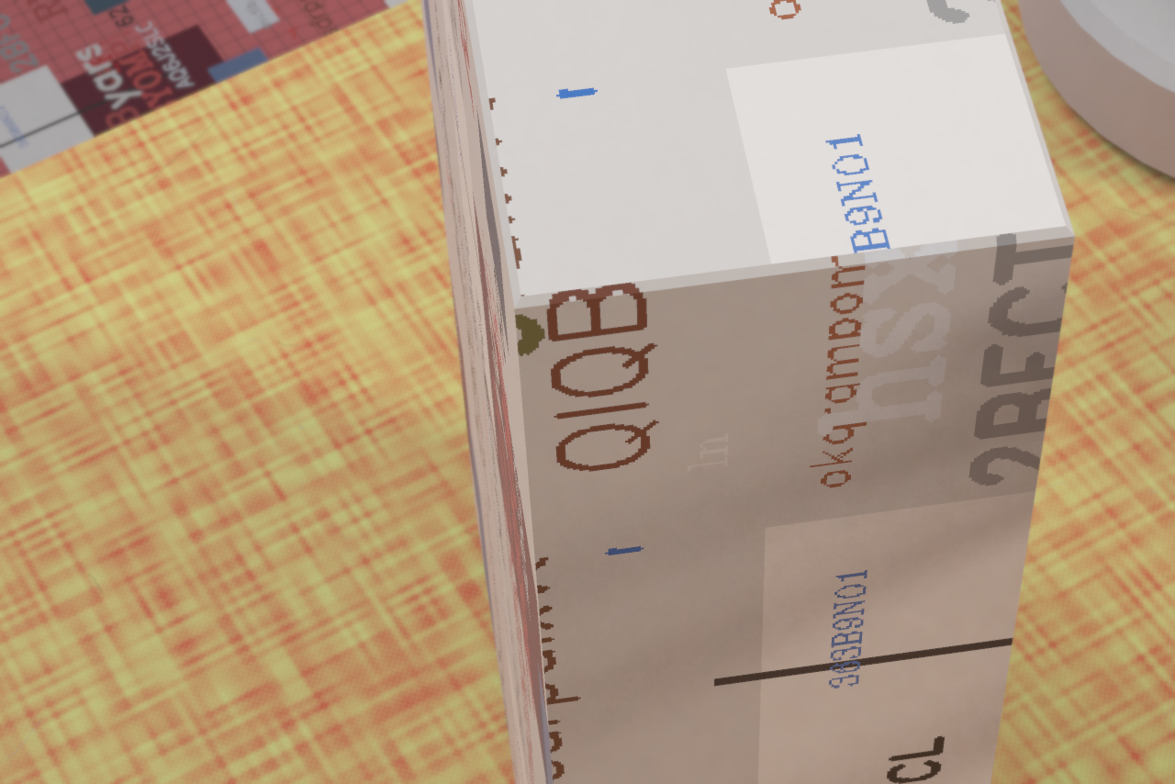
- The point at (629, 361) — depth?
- 0.296 meters
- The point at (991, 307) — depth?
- 0.297 meters
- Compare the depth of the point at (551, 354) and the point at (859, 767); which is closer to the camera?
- The point at (551, 354)
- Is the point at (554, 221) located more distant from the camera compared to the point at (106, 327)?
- No
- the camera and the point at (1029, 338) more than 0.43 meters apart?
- No
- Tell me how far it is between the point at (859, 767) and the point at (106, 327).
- 0.354 meters
